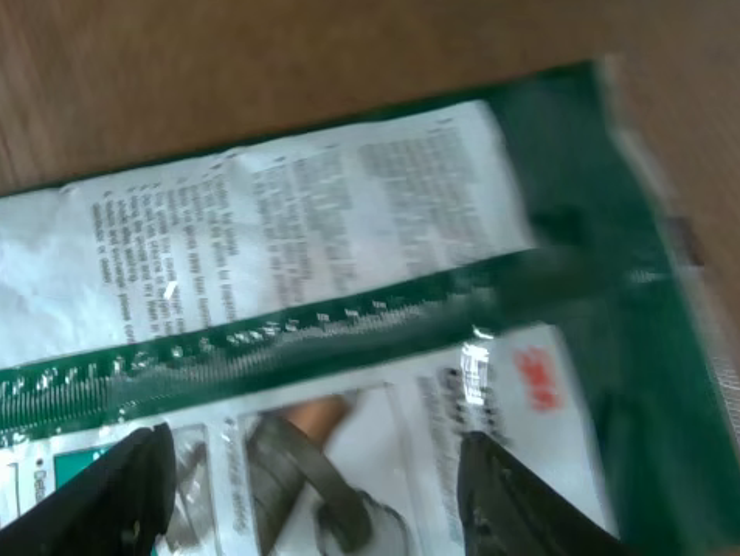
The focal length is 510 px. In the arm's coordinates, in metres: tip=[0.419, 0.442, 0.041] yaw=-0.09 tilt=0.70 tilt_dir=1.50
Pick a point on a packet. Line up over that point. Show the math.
Packet: pixel (230, 292)
Where the gripper would land: (305, 447)
Offset right in the image: about -0.022 m
Offset up in the image: about 0.042 m
Image right, in the arm's axes = (cos(yaw), sin(yaw)) = (cos(-0.09), sin(-0.09)) = (0.996, -0.090)
Image up, in the arm's axes = (-sin(yaw), cos(yaw)) = (0.090, 0.996)
Move = offset right * image right + offset up * image up = -0.022 * (0.996, -0.090) + 0.042 * (0.090, 0.996) = (-0.018, 0.044) m
New position = tip + move = (0.419, 0.442) + (-0.018, 0.044) = (0.401, 0.486) m
Distance to move = sqrt((-0.018)^2 + 0.044^2) = 0.048 m
Lined up before the move (within 0.02 m)? 0.048 >= 0.02, so no
